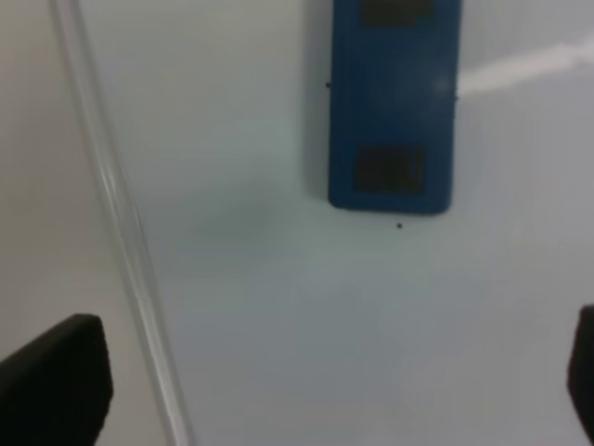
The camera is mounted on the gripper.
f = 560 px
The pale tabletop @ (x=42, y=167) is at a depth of 29.4 centimetres.
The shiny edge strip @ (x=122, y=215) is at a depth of 28.9 centimetres.
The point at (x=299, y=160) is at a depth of 26.2 centimetres.
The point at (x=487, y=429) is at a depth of 26.3 centimetres.
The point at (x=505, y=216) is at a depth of 24.6 centimetres.
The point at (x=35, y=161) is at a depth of 29.4 centimetres.
